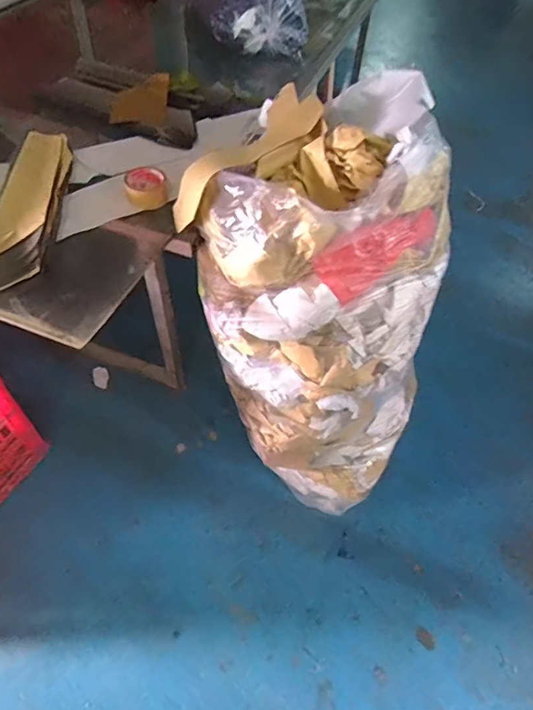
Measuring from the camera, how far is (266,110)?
1.046 meters

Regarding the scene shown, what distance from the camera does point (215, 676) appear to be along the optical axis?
1.062 metres

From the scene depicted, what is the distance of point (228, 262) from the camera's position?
871 mm

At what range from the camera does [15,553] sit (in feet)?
4.001

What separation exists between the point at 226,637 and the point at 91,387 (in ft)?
2.626

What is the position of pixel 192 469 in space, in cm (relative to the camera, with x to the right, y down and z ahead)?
(-20.7, 31.8, 130.3)

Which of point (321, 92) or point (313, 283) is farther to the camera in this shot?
point (321, 92)

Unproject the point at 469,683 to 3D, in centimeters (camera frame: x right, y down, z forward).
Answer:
(45.5, 73.6, 105.2)

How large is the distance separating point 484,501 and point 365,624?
1.541ft

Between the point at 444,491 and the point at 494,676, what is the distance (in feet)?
1.394

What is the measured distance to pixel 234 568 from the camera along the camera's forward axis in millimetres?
1176

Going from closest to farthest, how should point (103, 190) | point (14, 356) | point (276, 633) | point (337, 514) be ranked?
1. point (103, 190)
2. point (276, 633)
3. point (337, 514)
4. point (14, 356)

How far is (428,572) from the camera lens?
46.79 inches

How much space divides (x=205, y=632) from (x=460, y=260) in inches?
57.56

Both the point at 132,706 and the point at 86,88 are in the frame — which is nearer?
the point at 132,706

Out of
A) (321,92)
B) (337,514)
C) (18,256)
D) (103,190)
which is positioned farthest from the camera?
(321,92)

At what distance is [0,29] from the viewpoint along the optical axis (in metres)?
1.751

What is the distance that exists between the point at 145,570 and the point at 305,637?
420 mm

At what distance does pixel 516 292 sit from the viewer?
172.2cm

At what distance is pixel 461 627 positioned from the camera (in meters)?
1.118

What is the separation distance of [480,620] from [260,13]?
1.746 metres

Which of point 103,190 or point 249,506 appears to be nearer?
point 103,190

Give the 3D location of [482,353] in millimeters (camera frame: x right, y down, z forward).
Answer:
(699, -5, 1504)
